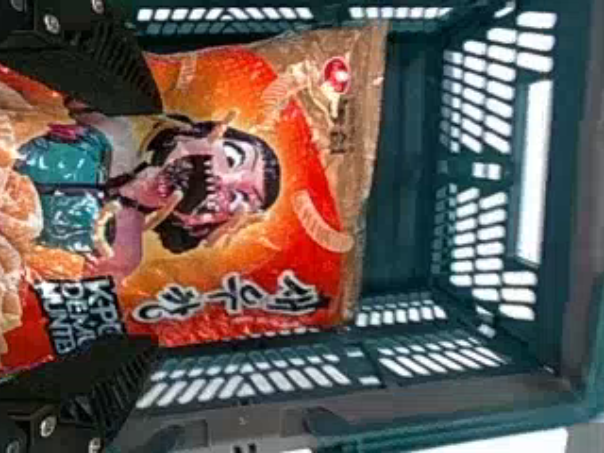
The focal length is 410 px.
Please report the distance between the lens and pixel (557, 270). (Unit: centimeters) approx. 17.6 centimeters
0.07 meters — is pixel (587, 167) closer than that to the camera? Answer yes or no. no
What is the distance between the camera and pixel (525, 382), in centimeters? approx. 18.1 centimeters
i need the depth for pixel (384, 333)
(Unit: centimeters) approx. 24.5 centimeters
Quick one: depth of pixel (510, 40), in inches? approx. 8.0 inches
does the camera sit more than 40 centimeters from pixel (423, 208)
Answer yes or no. no
